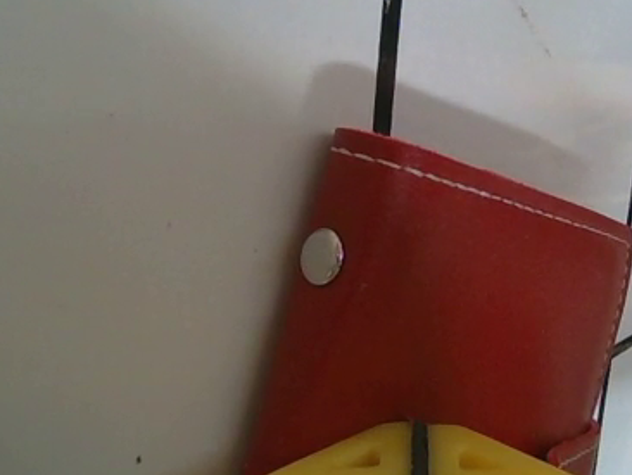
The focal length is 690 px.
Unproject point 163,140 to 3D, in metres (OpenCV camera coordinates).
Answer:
(-0.016, -0.010, 0.074)

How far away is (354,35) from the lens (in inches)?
3.50

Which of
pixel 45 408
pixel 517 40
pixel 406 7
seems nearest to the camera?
pixel 45 408

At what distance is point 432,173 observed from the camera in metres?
0.084

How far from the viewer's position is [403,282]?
0.281 feet

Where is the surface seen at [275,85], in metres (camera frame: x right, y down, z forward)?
(-0.005, -0.018, 0.082)

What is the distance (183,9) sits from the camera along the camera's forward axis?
2.83 inches

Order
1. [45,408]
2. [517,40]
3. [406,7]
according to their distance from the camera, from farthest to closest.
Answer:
[517,40] → [406,7] → [45,408]

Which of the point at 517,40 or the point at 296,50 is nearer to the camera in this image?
the point at 296,50

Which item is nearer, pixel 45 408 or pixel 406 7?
pixel 45 408

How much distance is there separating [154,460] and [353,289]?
0.097 feet

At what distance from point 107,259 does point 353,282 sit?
0.028m

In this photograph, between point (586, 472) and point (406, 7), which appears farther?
point (586, 472)

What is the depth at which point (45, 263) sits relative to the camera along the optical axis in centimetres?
6.8

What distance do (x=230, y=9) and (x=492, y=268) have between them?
50 millimetres

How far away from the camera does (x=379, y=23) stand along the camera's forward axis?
9.1 centimetres

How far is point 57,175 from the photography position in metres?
0.067

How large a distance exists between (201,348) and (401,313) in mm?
25

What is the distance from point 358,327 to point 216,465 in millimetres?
25

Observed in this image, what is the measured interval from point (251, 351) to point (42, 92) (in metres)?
0.040

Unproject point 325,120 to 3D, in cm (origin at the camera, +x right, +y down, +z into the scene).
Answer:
(0.1, -1.5, 8.9)

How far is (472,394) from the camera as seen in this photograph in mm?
99

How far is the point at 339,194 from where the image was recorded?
0.084 metres
